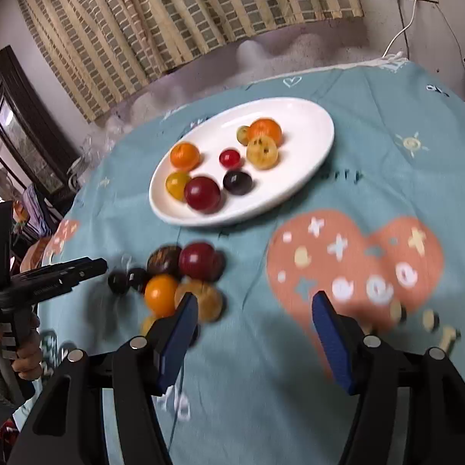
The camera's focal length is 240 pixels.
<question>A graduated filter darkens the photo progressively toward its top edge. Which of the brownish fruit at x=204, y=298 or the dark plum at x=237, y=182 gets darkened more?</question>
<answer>the dark plum</answer>
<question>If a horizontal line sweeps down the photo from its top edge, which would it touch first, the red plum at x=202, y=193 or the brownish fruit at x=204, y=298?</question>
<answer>the red plum</answer>
